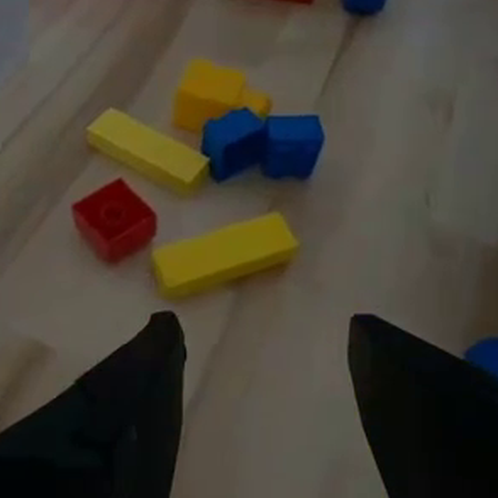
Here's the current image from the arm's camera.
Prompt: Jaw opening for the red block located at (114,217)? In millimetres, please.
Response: 37mm.

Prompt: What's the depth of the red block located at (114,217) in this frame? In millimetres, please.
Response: 282mm.

